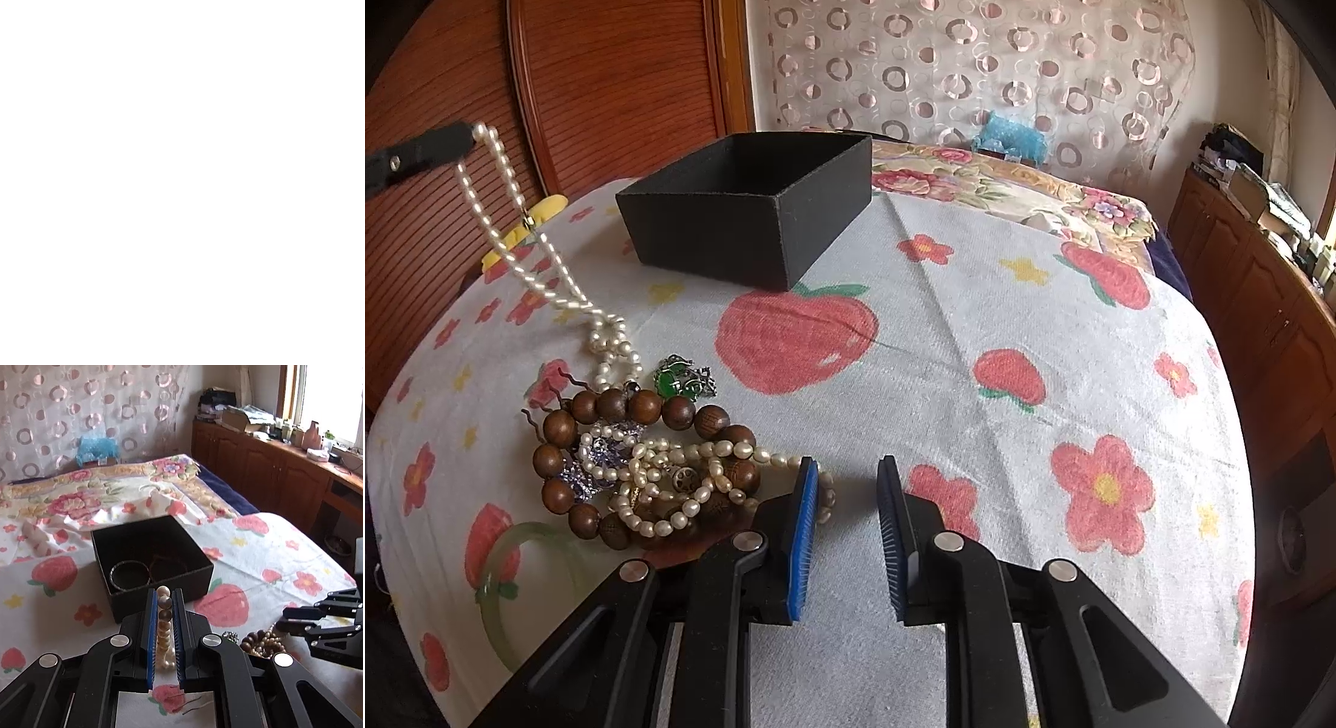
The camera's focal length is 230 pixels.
Please report the distance between the lens and the box at (152, 563). Answer: 345 millimeters
In this picture, how far from the camera is the spot at (318, 481)? Answer: 1176 millimeters
Check whether the spot at (177, 550) lies at a greater depth than the spot at (167, 581). Answer: yes
So how far away from us is the spot at (32, 446) in this picture? Answer: 1521 millimeters
If I drew a straight line from the box at (152, 563) to the spot at (167, 581), how long would it be? Answer: 99 millimeters
What's the straight distance from the spot at (177, 550) over to the spot at (32, 446)? Answer: 1913 millimeters
